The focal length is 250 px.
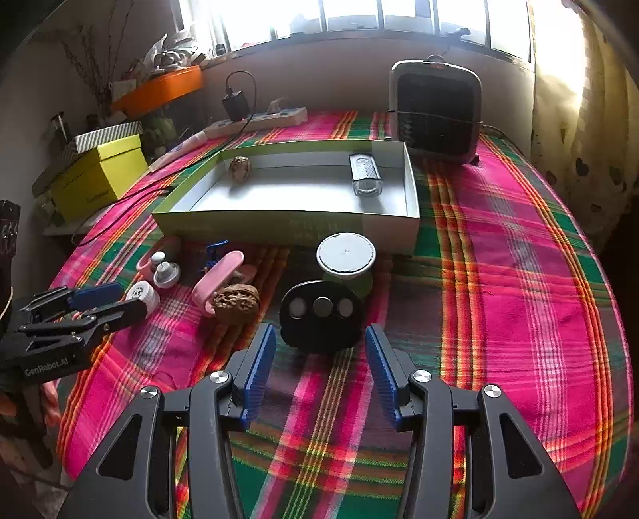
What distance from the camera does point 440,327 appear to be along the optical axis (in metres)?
0.13

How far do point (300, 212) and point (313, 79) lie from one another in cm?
54.1

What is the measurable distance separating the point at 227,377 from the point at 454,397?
8.0 centimetres

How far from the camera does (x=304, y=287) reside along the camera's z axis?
136mm

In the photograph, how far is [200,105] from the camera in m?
0.55

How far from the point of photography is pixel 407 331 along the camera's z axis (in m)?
0.14

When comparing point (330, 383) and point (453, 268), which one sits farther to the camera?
point (453, 268)

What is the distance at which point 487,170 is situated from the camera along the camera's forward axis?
10.08 inches

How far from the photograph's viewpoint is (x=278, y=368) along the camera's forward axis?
130 mm

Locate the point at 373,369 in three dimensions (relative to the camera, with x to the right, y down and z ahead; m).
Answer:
(0.024, 0.044, 0.098)

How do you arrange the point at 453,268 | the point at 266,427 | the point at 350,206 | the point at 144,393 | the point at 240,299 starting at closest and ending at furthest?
the point at 144,393 < the point at 266,427 < the point at 240,299 < the point at 453,268 < the point at 350,206

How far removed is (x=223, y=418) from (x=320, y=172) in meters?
0.26

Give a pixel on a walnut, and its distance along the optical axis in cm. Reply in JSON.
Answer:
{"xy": [239, 169], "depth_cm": 26.5}

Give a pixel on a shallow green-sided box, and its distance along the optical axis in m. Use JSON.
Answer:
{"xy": [279, 230], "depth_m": 0.180}

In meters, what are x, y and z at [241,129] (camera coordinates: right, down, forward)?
(-0.169, -0.307, 0.465)

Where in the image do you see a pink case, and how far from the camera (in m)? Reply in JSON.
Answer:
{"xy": [217, 280], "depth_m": 0.150}

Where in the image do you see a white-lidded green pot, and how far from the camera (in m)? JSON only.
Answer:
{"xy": [346, 256], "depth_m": 0.138}

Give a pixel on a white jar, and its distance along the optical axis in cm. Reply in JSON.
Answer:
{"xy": [142, 294], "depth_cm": 15.6}

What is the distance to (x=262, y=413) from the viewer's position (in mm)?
113

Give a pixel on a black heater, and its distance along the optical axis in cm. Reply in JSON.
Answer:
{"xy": [435, 108], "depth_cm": 21.7}

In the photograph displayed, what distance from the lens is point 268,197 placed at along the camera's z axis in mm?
248

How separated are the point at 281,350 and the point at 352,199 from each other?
0.15 m

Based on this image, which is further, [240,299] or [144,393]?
[240,299]
